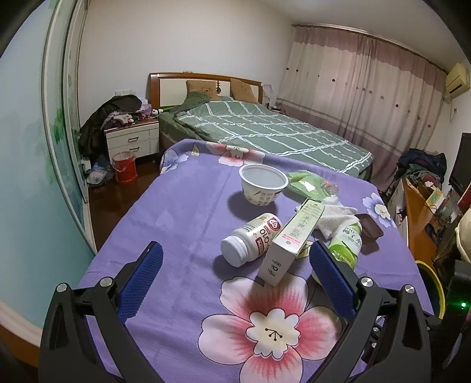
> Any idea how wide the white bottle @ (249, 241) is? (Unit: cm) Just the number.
4.4
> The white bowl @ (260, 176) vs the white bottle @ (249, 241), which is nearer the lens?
white bottle
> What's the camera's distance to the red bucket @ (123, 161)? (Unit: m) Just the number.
1.414
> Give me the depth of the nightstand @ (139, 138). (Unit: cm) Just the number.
161.1
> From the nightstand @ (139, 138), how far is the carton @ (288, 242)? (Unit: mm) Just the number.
1857
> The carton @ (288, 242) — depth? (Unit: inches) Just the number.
7.0
